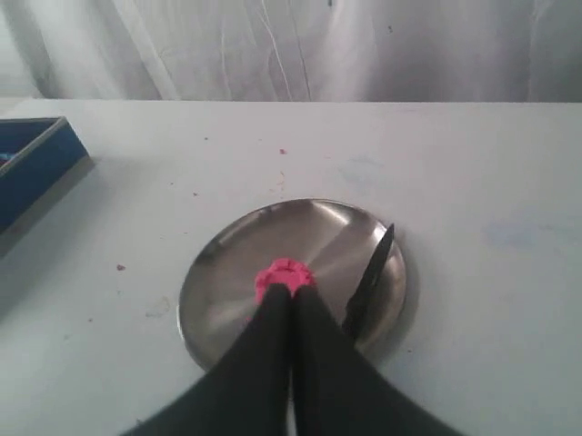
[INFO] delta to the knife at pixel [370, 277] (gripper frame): right by 10 cm, then down by 19 cm, then forward by 34 cm
